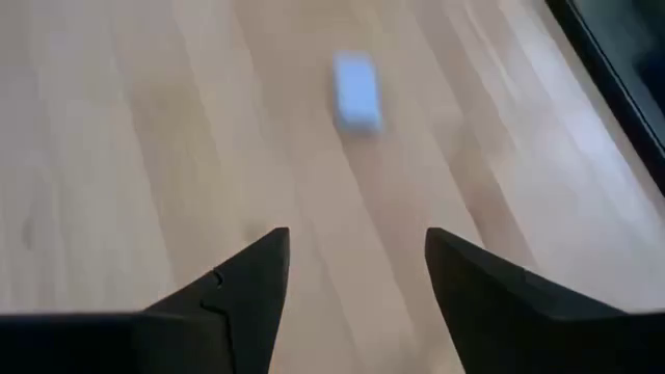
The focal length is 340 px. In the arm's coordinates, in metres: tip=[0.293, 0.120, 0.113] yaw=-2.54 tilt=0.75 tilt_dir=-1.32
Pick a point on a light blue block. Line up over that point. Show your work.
Light blue block: at (358, 105)
Going straight down, the gripper lands at: (288, 274)
Offset right in the picture ≈ 0.052 m
Offset up in the picture ≈ 0.138 m
Picture right, in the arm's axes = (cos(yaw), sin(yaw)) = (cos(-2.54), sin(-2.54)) = (-0.824, -0.566)
Picture up, in the arm's axes = (-sin(yaw), cos(yaw)) = (0.566, -0.824)
Move = offset right × picture right + offset up × picture up = 0.052 × (-0.824, -0.566) + 0.138 × (0.566, -0.824) = (0.035, -0.143) m
New position = tip + move = (0.293, 0.120) + (0.035, -0.143) = (0.328, -0.023) m
Distance to move = √(0.035² + (-0.143)²) = 0.147 m
Already lined up (within 0.02 m)? 0.147 ≥ 0.02, so no
